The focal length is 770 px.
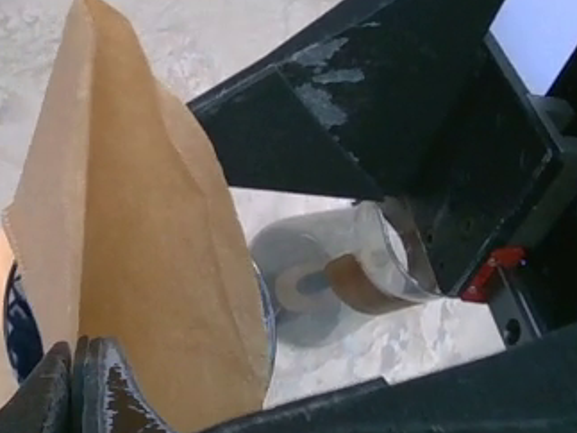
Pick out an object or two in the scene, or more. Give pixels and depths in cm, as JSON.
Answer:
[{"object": "brown paper coffee filter", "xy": [133, 217], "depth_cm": 14.4}]

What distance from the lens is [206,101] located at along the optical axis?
7.61 inches

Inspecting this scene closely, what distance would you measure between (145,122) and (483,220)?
3.49 inches

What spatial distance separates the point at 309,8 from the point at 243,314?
0.517 metres

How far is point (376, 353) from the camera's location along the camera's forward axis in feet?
1.862

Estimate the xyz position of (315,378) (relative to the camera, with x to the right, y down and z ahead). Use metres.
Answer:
(0.016, 0.109, 0.531)

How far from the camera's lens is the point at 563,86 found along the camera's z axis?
19.1cm

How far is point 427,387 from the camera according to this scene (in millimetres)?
124

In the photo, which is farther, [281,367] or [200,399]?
[281,367]

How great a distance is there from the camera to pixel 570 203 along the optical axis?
0.606ft

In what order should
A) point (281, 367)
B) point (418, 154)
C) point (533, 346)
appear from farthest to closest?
point (281, 367) > point (418, 154) > point (533, 346)

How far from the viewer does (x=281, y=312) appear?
0.497 meters

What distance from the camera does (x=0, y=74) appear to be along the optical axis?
0.463m

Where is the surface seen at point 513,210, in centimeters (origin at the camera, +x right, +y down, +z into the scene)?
(4.9, -0.1, 18.5)

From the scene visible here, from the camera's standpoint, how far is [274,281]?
1.628 ft

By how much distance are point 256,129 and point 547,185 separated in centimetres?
6.8

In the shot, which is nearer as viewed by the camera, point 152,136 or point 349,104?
point 152,136

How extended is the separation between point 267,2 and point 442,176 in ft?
1.439
